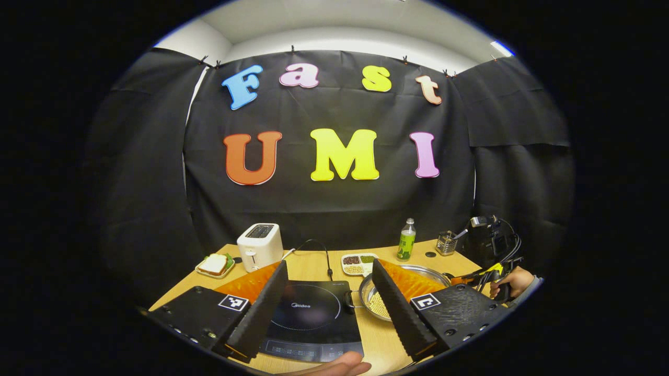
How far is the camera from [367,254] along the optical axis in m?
0.651

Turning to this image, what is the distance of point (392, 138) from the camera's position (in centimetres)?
83.4

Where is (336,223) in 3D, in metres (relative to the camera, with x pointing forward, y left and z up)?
(0.832, -0.015, -0.187)

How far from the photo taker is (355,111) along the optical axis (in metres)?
0.819

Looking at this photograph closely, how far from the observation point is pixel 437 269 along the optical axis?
0.503 m

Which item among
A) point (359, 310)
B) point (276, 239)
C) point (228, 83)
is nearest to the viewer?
point (359, 310)

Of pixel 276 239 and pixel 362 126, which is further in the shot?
pixel 362 126

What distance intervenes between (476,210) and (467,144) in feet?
1.697

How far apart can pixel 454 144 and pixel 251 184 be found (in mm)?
1221

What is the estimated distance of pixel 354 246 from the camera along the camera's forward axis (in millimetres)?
857

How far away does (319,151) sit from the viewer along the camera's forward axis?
80.5 centimetres

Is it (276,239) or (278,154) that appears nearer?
(276,239)

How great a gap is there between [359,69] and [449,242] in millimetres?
1208

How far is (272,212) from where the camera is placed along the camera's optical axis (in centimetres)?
78.5

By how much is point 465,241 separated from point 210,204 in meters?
1.546

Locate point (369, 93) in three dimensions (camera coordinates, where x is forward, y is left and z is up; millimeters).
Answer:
(818, -215, 653)

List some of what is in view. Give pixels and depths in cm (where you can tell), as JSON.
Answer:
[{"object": "cooktop", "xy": [313, 313]}, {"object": "sandwich plate", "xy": [214, 265], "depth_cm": 43.4}, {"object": "pot", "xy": [376, 304], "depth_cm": 32.2}]

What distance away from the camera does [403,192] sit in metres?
0.843
